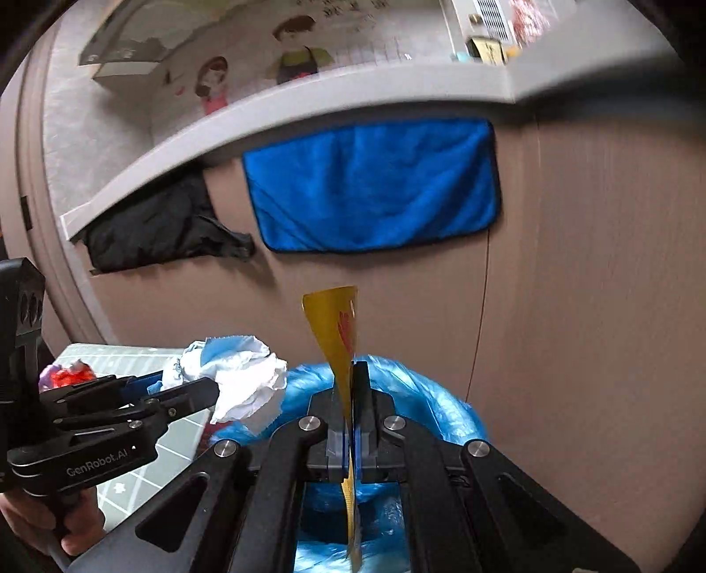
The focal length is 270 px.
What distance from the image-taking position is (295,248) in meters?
0.398

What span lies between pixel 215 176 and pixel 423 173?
0.325 metres

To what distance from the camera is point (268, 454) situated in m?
0.062

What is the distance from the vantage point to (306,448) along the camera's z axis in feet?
0.229

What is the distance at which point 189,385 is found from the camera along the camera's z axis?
0.130m

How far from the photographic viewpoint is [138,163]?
36.3cm

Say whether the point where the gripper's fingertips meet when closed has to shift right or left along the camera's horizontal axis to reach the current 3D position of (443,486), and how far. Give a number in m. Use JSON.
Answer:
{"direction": "right", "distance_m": 0.021}

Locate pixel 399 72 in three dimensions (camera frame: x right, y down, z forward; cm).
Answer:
(5.6, -26.1, 23.0)

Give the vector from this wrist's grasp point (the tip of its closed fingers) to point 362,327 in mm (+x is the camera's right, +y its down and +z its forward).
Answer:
(19, 13, 327)

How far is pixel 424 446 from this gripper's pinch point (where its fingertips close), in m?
0.067

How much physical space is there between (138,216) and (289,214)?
0.399 m

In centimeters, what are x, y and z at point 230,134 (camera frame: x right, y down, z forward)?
(-17.4, -23.7, 31.2)

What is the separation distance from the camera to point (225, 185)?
0.380m

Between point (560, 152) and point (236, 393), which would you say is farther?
point (560, 152)

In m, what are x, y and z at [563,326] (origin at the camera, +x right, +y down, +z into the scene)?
(0.207, 0.028, 0.204)

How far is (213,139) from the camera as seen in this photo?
1.050ft

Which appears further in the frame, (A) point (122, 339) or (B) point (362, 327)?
(A) point (122, 339)

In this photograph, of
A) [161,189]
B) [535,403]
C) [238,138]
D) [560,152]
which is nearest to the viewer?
[560,152]

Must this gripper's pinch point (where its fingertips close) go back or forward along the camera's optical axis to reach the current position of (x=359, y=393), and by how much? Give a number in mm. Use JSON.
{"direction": "back", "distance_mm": 35}

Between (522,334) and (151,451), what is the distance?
408 mm

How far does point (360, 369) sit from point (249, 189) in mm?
355

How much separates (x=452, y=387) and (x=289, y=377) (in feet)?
1.145

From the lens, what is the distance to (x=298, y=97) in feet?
0.885

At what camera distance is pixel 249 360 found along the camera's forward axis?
0.472 feet

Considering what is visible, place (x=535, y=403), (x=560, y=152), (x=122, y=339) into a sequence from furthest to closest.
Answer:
(x=122, y=339) → (x=535, y=403) → (x=560, y=152)

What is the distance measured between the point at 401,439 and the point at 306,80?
1.220ft

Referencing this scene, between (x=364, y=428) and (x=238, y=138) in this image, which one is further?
(x=238, y=138)
